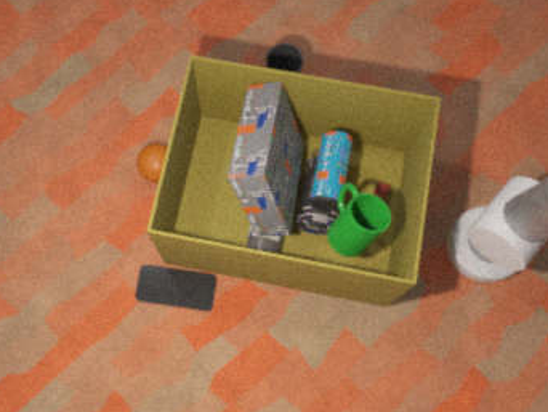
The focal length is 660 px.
Taking the box near x=266, y=161 as the reference, how far behind it is point x=225, y=145 in depth?
A. 47.6 cm
B. 27.3 cm
Answer: B. 27.3 cm
From this vantage point, how far off is the mug near x=366, y=215?
A. 232.4 cm
B. 106.9 cm
Answer: B. 106.9 cm
What depth does the camera see the phone near x=177, y=287 at?
A. 70.5 cm
B. 115.5 cm
Answer: B. 115.5 cm
